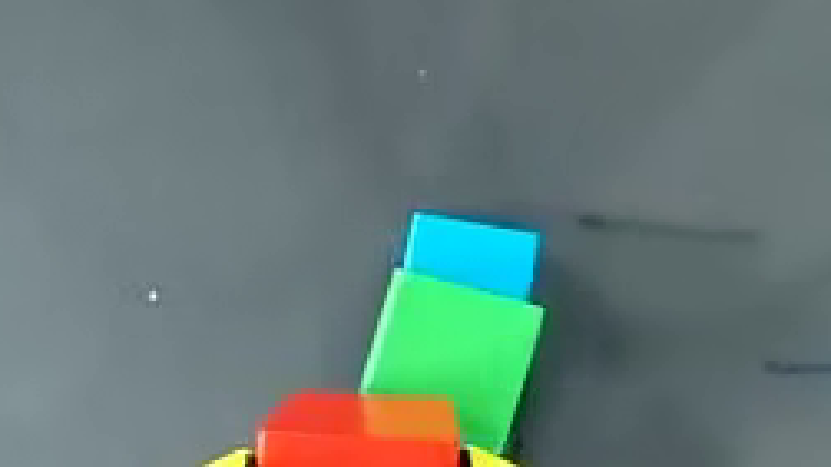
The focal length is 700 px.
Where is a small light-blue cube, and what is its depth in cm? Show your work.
Pixel: (468, 253)
Edges: (408, 236), (533, 267)
Apparent size = √((533 − 408)² + (267 − 236)²) = 129 px
True size ≈ 3.0 cm
Depth = focal length × true size ÷ apparent size = 700 × 3.0 ÷ 129 = 16.3 cm
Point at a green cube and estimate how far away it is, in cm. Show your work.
Pixel: (451, 342)
Edges: (377, 337), (523, 380)
Apparent size = √((523 − 377)² + (380 − 337)²) = 152 px
True size ≈ 2.9 cm
Depth = focal length × true size ÷ apparent size = 700 × 2.9 ÷ 152 = 13.4 cm
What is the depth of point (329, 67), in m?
0.199
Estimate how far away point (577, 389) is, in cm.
18.1
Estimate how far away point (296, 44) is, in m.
0.201
